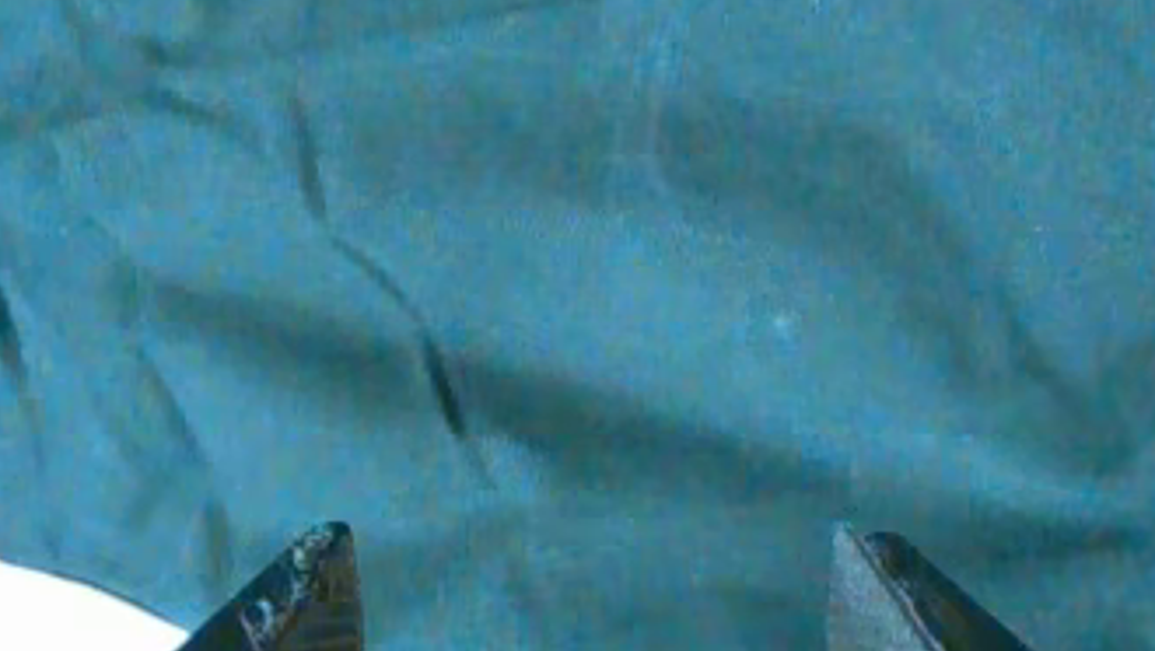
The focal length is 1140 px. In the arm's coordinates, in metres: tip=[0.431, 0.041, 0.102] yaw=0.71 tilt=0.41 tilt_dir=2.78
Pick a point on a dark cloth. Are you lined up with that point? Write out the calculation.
Dark cloth: pixel (589, 61)
Going straight down, the gripper lands at: (752, 318)
Offset right in the picture: about -0.030 m
Offset up in the picture: about 0.045 m
Picture right, in the arm's axes = (cos(yaw), sin(yaw)) = (cos(0.71), sin(0.71)) = (0.758, 0.652)
Picture up, in the arm's axes = (-sin(yaw), cos(yaw)) = (-0.652, 0.758)
Move = offset right * picture right + offset up * picture up = -0.030 * (0.758, 0.652) + 0.045 * (-0.652, 0.758) = (-0.052, 0.015) m
Goal = tip + move = (0.431, 0.041) + (-0.052, 0.015) = (0.379, 0.056) m
Distance to move = sqrt((-0.052)^2 + 0.015^2) = 0.054 m
Lined up (within 0.02 m)? 0.054 >= 0.02, so no
